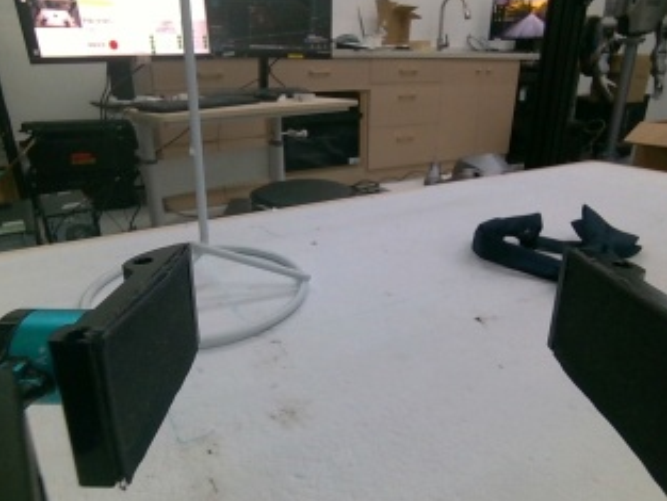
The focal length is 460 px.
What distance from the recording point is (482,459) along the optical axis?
6.80 inches

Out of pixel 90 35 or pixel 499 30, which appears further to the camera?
pixel 499 30

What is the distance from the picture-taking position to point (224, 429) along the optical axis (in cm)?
18.6

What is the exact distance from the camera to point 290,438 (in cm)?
18.2

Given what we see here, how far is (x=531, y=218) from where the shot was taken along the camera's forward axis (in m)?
0.350

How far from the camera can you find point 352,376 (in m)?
0.219

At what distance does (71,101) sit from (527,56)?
2.683 m

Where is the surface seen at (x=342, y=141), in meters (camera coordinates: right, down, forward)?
(0.042, -0.541, 2.307)

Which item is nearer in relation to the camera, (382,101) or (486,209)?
(486,209)

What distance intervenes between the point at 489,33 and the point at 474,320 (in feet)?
10.790

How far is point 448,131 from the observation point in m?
2.639

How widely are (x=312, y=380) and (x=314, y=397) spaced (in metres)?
0.012

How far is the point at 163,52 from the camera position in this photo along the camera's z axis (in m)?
1.598

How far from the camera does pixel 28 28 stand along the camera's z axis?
1.317 metres

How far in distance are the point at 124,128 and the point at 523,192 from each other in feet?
7.331

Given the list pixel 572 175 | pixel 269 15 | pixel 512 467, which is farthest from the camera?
pixel 269 15

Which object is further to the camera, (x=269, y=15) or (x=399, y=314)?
(x=269, y=15)

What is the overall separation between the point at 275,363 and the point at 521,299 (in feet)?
0.523

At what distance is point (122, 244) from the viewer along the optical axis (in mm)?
377

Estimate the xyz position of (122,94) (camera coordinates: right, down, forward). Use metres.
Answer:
(-0.758, -0.558, 1.644)

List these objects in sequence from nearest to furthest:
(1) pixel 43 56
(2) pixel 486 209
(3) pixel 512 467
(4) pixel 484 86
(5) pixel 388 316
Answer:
(3) pixel 512 467 → (5) pixel 388 316 → (2) pixel 486 209 → (1) pixel 43 56 → (4) pixel 484 86

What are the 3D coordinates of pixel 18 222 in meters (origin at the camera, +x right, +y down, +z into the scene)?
(-0.913, -0.080, 1.320)

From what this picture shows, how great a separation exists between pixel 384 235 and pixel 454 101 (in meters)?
2.440
